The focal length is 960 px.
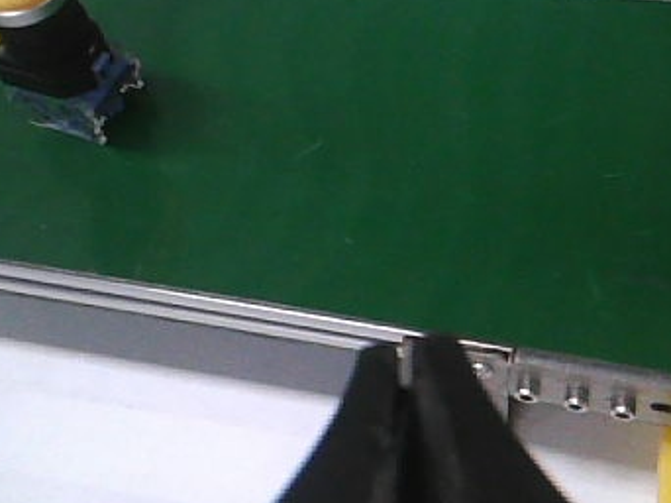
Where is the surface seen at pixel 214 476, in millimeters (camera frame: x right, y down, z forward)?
(-42, 79, 359)

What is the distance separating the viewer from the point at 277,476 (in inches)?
14.01

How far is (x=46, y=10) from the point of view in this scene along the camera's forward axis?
302mm

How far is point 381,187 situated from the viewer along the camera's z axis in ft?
1.066

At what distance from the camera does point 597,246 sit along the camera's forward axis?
304mm

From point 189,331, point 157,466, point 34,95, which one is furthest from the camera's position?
point 189,331

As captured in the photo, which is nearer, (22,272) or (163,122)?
(22,272)

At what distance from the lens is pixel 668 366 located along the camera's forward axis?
28.2cm

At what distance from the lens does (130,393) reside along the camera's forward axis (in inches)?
14.88

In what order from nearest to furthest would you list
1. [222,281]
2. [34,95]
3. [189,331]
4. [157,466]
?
[222,281], [34,95], [157,466], [189,331]

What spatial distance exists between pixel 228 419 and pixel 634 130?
0.591 ft

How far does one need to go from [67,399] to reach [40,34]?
0.469ft

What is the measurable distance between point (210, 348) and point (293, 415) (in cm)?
4.3

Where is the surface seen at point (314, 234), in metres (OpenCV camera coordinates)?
(-0.007, -0.006, 0.319)

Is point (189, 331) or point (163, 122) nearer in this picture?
point (163, 122)

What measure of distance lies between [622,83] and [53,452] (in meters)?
0.245

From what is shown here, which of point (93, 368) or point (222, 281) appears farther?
point (93, 368)

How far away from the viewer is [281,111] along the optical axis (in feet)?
1.133

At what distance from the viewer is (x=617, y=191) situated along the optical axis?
1.027 feet

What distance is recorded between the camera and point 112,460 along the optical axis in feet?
1.202

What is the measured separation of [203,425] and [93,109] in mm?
122

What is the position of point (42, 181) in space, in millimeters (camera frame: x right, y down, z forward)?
(-101, -25, 342)

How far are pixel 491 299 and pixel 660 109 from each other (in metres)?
0.095
